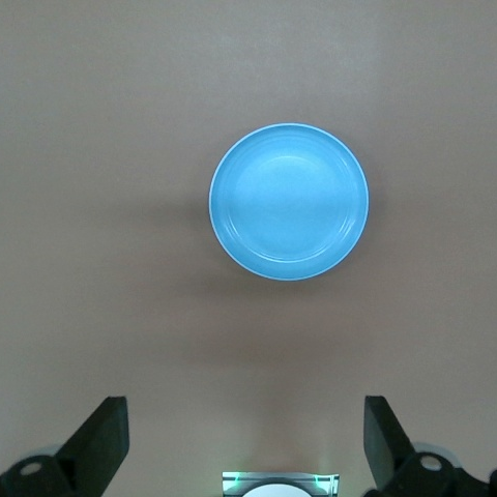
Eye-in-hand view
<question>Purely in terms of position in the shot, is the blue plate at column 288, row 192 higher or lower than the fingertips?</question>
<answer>higher</answer>
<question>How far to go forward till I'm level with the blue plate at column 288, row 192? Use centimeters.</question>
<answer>35.6 centimeters</answer>
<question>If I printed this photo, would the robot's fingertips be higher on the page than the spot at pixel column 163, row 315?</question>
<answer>no</answer>
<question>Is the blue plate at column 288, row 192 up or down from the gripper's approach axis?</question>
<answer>up</answer>
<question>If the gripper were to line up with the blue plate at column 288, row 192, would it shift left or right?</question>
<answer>right</answer>
